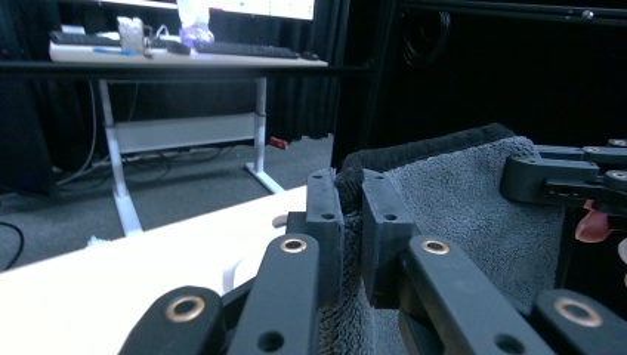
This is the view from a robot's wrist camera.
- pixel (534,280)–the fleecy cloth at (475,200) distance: 68 mm
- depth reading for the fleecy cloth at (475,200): 168 mm
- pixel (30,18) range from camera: 1440 mm
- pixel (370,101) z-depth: 1474 mm
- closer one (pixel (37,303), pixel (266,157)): Pixel (37,303)
